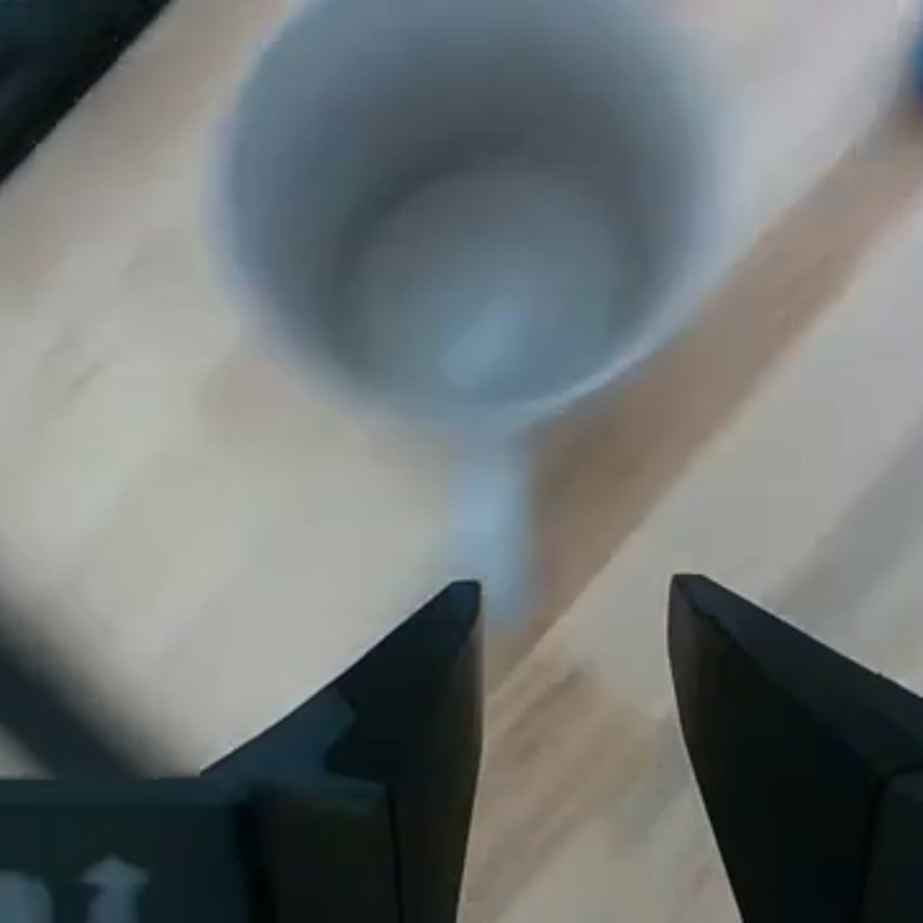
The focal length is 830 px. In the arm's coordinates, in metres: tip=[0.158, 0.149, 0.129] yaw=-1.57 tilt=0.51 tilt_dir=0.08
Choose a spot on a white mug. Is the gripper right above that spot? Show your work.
White mug: at (473, 226)
Going straight down, the gripper lands at: (552, 606)
Gap right in the picture ≈ -0.024 m
Gap up in the picture ≈ 0.119 m
Picture right, in the arm's axes = (cos(yaw), sin(yaw)) = (cos(-1.57), sin(-1.57)) = (0.001, -1.000)
Picture up, in the arm's axes = (-sin(yaw), cos(yaw)) = (1.000, 0.001)
Move = gap right · picture right + gap up · picture up = -0.024 · (0.001, -1.000) + 0.119 · (1.000, 0.001) = (0.119, 0.024) m
New position = tip + move = (0.158, 0.149) + (0.119, 0.024) = (0.277, 0.173) m
Length of the move = √(0.119² + 0.024²) = 0.121 m
Lined up (within 0.02 m)? 0.121 ≥ 0.02, so no
